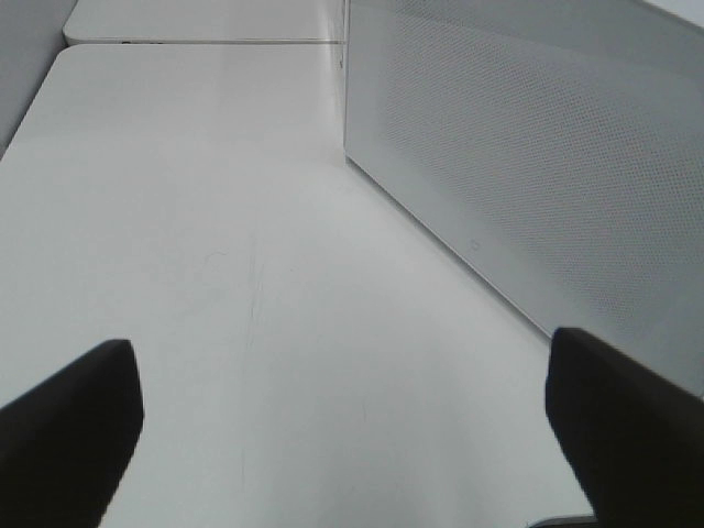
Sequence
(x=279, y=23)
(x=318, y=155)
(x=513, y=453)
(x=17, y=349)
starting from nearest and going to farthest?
1. (x=513, y=453)
2. (x=17, y=349)
3. (x=318, y=155)
4. (x=279, y=23)

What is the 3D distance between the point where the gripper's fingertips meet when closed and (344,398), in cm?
27.1

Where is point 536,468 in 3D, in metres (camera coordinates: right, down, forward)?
(0.120, 0.147, 0.354)

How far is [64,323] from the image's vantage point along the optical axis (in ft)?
1.357

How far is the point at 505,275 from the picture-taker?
416 mm

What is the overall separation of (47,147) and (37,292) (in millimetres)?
181

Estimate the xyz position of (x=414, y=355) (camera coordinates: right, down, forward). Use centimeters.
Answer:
(4.8, 8.6, 40.3)

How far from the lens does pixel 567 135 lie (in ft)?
1.022

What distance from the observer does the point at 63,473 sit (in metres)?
0.090

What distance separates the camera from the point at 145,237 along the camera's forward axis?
1.546 feet

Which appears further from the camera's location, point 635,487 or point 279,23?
point 279,23

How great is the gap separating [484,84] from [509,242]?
0.379ft

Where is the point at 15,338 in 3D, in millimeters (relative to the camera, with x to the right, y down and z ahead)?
(-247, 73, 405)

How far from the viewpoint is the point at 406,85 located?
1.341 ft

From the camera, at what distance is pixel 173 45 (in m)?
0.669

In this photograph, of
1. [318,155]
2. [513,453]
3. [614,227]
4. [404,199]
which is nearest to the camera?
[614,227]

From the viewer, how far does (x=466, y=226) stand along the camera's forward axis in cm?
42.7

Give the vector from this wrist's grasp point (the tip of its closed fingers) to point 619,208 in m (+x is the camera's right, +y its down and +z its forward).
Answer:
(0.149, -0.049, 0.182)

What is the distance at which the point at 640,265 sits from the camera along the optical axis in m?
0.308

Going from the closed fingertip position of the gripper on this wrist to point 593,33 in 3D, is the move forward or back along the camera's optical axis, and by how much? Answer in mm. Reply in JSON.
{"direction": "forward", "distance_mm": 152}

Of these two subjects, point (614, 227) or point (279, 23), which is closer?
point (614, 227)

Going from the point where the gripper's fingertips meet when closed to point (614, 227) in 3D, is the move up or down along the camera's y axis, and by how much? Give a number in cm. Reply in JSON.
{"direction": "up", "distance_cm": 3.9}

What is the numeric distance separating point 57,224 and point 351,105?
27.7 centimetres

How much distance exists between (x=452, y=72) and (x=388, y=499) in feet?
0.911

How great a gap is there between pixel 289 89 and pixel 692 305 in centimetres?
45.9

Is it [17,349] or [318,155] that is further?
[318,155]

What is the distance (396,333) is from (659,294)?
0.591 feet
